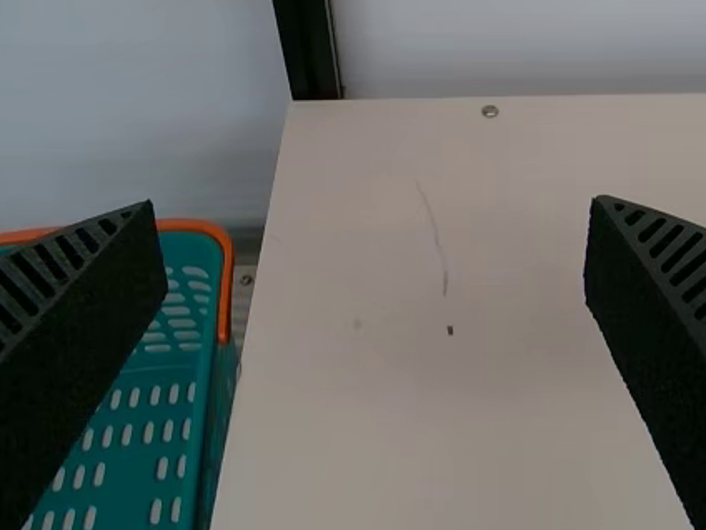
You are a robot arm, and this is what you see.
(1) Give the depth of the basket near (x=225, y=255) relative to the camera. I need it in m. Answer in JSON.
Solution: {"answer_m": 0.495}
(2) The spot at pixel (x=37, y=192) is how far from the camera? I need it in m. Answer in JSON.
Solution: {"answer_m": 0.725}
(3) distance camera the spot at pixel (x=19, y=235)
I need it in m. Answer in JSON.
Solution: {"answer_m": 0.556}
(4) What's the range from the camera to the spot at pixel (x=437, y=169)? I need it in m. Answer in JSON.
Solution: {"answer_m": 0.488}
(5) is the spot at pixel (x=272, y=324) closer than 0.22 metres to the camera
Answer in JSON.
Solution: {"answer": false}
(6) is the spot at pixel (x=688, y=457) nearer to camera compared to the spot at pixel (x=125, y=169)
Answer in JSON.
Solution: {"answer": true}
(7) Could you estimate how far the spot at pixel (x=703, y=334) is from the camera? I need it in m. Answer in JSON.
Solution: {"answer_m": 0.083}
